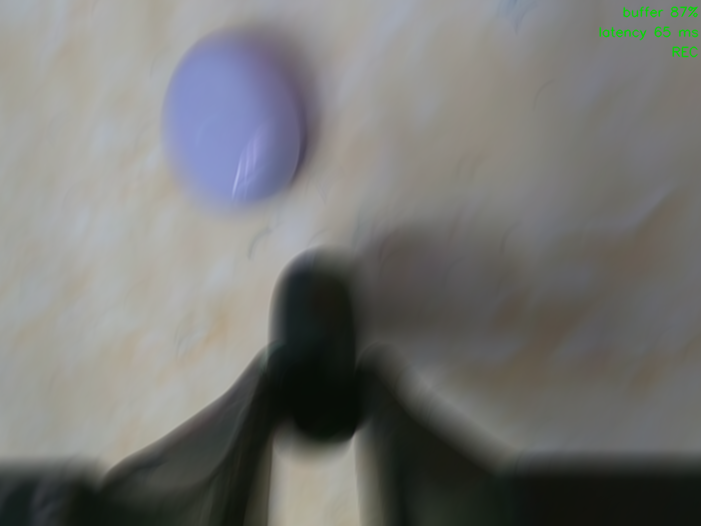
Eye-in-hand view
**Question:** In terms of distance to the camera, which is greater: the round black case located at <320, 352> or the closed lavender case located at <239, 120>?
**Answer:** closed lavender case

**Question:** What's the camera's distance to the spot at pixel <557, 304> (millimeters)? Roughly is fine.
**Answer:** 126

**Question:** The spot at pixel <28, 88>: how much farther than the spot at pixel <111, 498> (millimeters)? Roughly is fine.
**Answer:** 217

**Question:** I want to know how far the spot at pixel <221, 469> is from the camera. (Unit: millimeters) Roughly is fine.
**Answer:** 71

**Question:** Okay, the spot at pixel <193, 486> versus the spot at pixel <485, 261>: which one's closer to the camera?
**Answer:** spot at pixel <193, 486>

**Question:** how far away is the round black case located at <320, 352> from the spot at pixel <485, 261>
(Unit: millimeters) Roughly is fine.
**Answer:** 46

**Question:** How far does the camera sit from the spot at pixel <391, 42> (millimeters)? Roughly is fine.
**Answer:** 138

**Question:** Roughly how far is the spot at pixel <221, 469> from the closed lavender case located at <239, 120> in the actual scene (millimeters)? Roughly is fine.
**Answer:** 101

